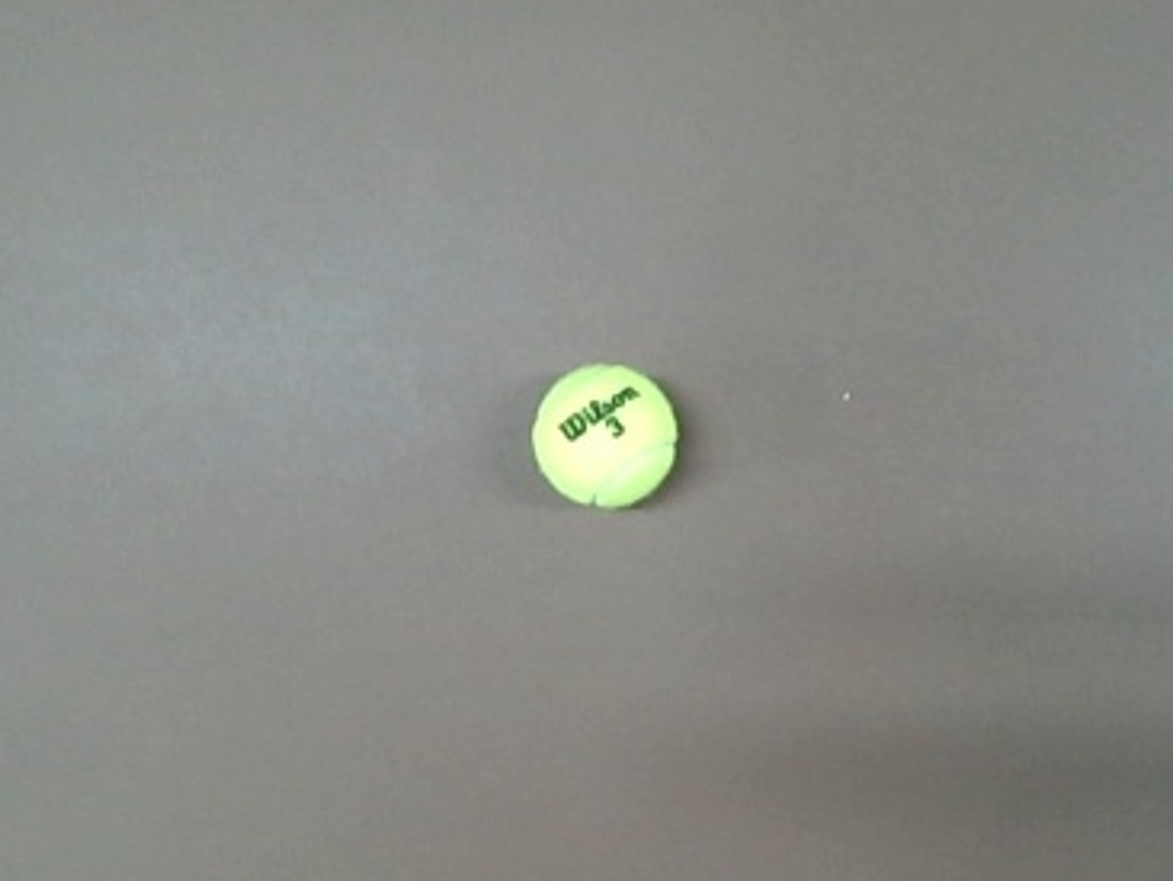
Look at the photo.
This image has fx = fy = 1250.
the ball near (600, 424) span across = 6.8 centimetres.
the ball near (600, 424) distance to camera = 57.6 centimetres.
